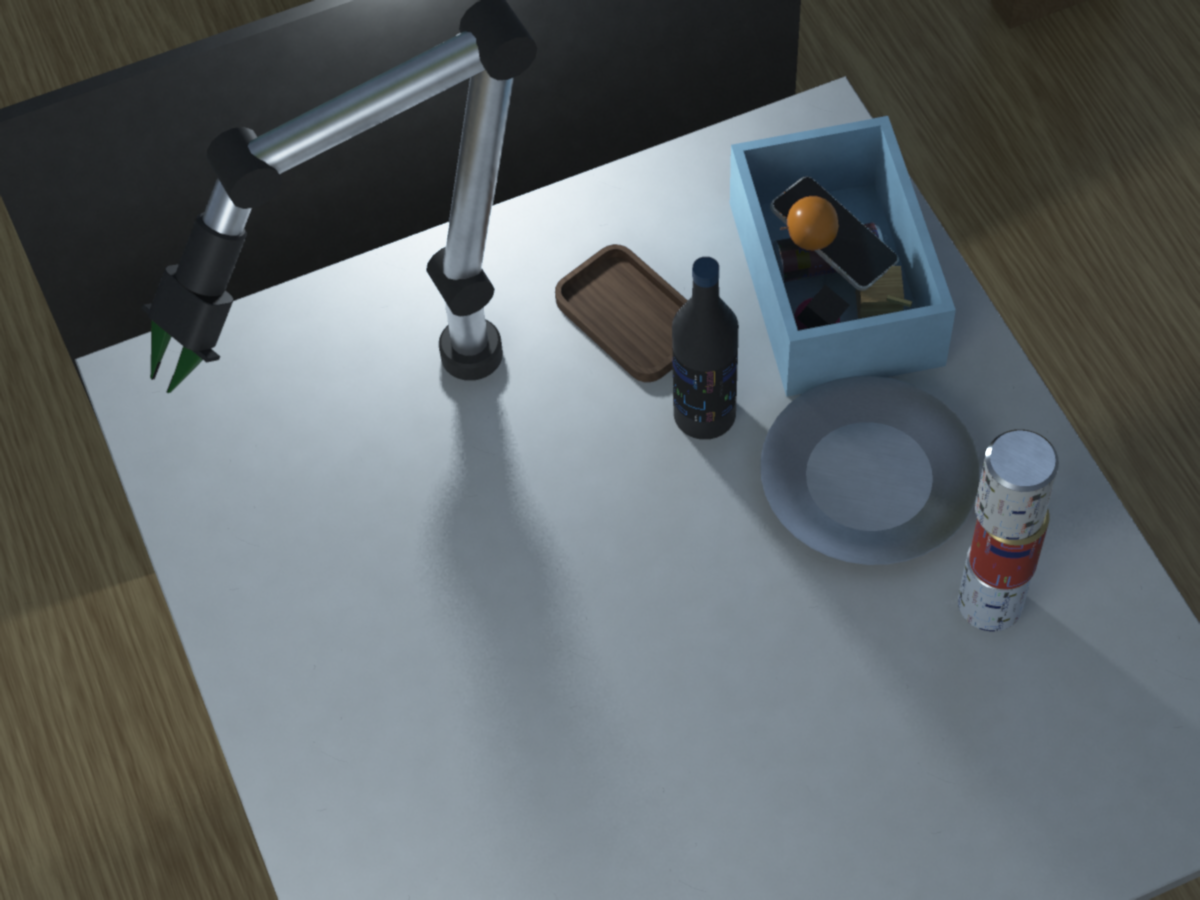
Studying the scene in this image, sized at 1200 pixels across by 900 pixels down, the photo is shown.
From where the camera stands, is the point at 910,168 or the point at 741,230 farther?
the point at 910,168

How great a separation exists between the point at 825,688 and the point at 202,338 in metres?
0.792

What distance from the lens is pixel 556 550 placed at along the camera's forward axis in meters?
2.634

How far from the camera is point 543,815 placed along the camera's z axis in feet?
8.086

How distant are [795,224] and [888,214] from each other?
195 millimetres

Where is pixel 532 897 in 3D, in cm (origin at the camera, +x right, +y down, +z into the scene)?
(-7.2, 48.0, 241.7)

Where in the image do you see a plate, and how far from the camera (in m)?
[870,470], 2.670 m

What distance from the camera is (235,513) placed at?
267.5 centimetres

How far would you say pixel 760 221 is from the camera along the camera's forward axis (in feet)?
8.926

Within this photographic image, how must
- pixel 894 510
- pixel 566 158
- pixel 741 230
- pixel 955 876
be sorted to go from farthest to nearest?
pixel 566 158
pixel 741 230
pixel 894 510
pixel 955 876

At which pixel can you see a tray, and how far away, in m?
(623, 310), 2.802 m

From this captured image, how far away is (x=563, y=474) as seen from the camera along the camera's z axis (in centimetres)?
268.7

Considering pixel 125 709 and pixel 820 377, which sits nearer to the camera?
pixel 820 377

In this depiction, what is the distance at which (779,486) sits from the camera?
8.693 feet

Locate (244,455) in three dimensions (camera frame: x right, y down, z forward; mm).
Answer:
(-429, 7, 2717)

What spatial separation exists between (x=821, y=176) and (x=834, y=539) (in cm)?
51.1

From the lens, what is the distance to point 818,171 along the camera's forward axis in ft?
9.332

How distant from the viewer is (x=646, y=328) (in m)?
2.787

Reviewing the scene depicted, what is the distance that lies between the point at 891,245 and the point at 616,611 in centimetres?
61.6
